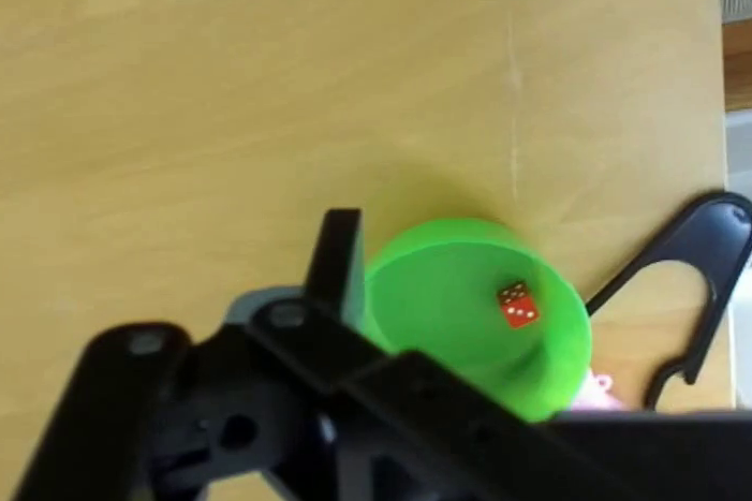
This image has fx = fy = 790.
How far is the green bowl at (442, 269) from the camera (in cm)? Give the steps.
True span ≈ 10.9 cm
Edges: (378, 255), (589, 360)
Span in pixels = √((589 - 378)² + (360 - 255)²) = 236 px
Depth = focal length · true span / span in pixels = 790 · 10.9 / 236 = 36.5 cm
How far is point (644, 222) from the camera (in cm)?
38.5
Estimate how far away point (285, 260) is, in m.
0.390
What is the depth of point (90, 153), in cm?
36.8
